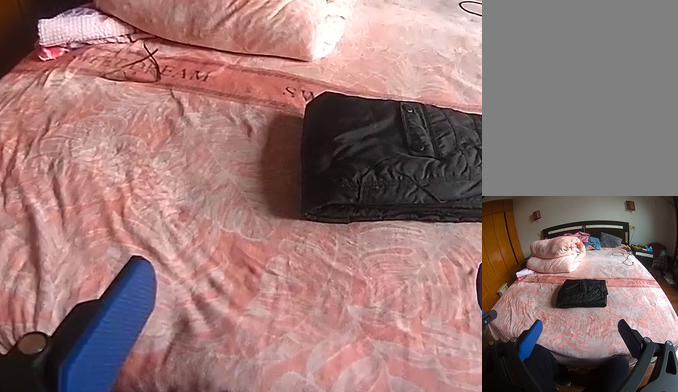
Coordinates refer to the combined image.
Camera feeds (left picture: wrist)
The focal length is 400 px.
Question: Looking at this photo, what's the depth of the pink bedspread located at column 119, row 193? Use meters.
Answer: Approximately 0.621m.

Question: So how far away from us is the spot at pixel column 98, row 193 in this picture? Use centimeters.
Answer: Approximately 61.9cm.

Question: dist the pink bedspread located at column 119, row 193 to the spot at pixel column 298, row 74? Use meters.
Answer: Approximately 0.473m.

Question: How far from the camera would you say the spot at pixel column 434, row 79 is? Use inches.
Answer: Approximately 32.8in.

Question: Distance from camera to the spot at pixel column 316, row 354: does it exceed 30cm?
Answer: Yes.

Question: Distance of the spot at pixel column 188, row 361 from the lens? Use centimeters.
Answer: Approximately 43.6cm.

